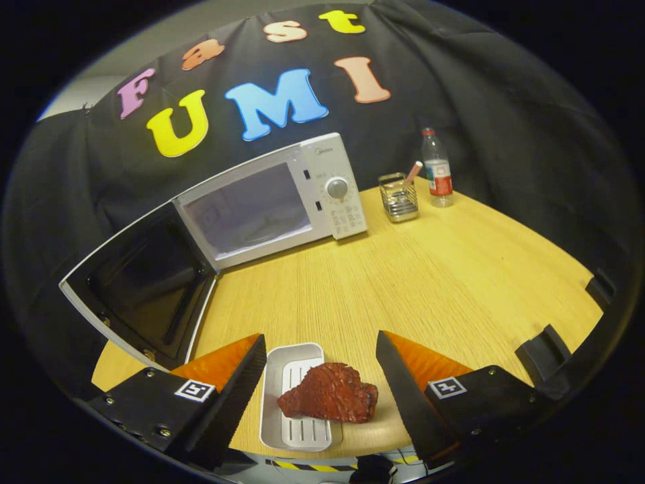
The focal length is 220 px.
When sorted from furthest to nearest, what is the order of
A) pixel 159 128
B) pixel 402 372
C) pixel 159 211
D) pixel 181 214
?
pixel 159 128, pixel 181 214, pixel 159 211, pixel 402 372

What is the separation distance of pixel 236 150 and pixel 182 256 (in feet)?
1.796

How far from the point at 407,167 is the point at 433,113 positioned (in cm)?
29.8

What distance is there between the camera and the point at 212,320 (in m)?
0.364

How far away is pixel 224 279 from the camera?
0.479 metres

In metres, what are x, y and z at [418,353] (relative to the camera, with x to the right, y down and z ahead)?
(0.054, 0.071, 0.100)

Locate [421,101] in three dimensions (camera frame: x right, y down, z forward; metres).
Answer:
(0.385, -0.635, 0.623)

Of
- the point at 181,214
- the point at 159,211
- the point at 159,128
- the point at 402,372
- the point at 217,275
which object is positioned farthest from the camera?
the point at 159,128

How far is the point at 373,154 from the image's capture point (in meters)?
0.763

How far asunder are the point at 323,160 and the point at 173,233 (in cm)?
34.4

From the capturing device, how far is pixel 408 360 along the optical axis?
0.095 m

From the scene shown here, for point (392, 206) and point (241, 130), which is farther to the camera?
point (241, 130)

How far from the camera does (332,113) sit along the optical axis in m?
0.691

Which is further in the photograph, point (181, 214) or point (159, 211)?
point (181, 214)

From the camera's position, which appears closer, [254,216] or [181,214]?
[181,214]

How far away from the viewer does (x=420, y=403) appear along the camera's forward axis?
5.8cm

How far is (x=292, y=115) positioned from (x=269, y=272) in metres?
0.657

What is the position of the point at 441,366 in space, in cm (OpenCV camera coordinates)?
(6.1, 7.2, 8.3)

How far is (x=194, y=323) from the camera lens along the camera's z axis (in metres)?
0.334

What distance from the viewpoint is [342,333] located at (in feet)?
0.882

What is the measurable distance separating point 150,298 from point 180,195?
0.257m

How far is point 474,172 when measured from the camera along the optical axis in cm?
67.4

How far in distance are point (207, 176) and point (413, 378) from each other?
92.1 cm
